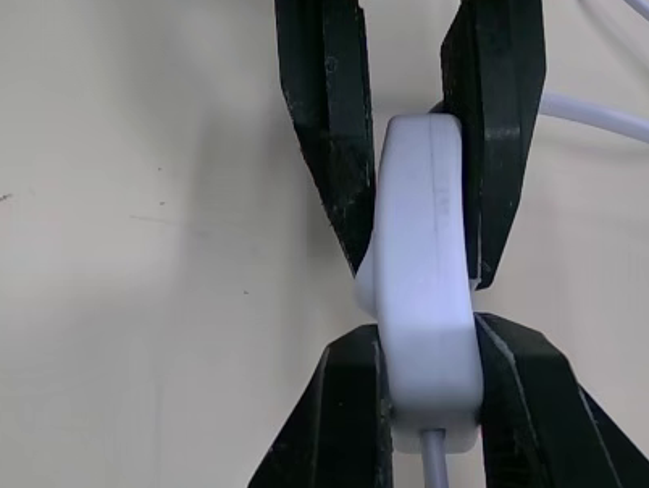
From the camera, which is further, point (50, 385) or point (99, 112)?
point (99, 112)

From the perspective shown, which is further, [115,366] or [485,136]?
[115,366]

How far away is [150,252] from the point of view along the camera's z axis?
0.579 ft

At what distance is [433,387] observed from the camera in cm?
8.1

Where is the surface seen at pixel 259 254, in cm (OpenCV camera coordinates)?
(-1.8, 0.3, 18.2)

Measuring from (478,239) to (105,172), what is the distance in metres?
0.122

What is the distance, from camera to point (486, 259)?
0.357 ft

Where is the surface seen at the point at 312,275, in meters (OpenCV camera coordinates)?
(-0.003, 0.009, 0.181)

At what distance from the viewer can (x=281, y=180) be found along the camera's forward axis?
19.7cm

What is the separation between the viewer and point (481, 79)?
0.352 feet

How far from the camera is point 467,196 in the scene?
0.110 meters

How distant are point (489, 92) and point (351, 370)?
5.7 centimetres

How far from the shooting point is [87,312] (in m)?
0.164

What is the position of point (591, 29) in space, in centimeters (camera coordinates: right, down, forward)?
(11.3, -9.0, 26.7)

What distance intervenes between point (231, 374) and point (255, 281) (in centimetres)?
2.8

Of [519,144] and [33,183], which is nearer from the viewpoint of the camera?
[519,144]

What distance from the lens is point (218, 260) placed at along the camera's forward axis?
17.9cm

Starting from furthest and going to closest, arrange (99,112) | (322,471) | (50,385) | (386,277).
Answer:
(99,112)
(50,385)
(386,277)
(322,471)

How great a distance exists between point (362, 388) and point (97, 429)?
0.098m

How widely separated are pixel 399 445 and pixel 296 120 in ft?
0.181

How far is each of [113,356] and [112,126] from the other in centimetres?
7.5

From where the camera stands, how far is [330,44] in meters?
0.110

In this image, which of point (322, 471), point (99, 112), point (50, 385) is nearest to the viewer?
point (322, 471)
